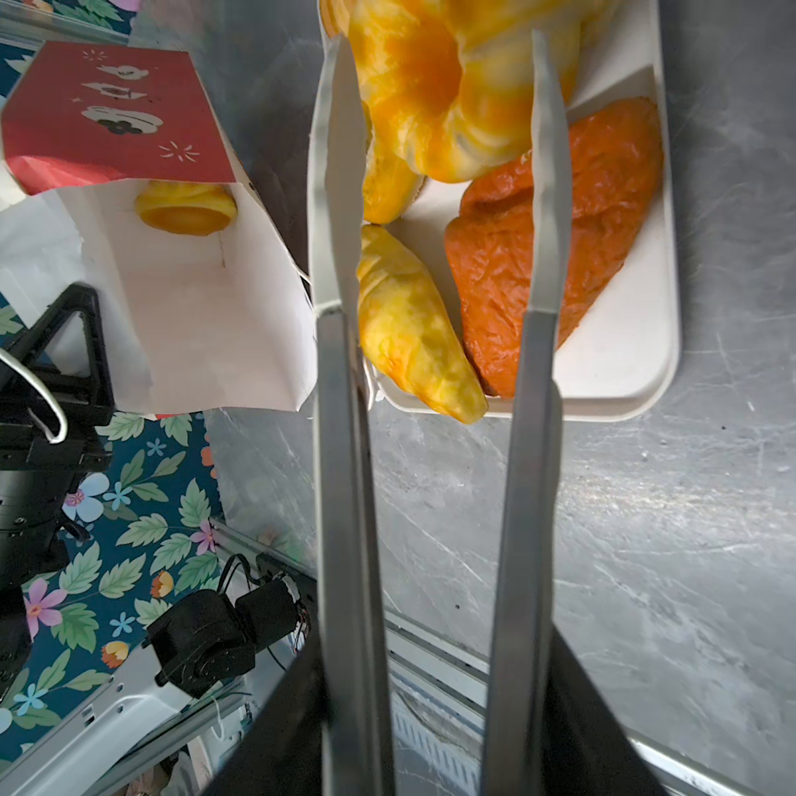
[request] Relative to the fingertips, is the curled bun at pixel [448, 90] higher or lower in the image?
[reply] Higher.
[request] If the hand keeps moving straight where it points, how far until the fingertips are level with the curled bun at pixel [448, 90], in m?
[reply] 0.154 m.
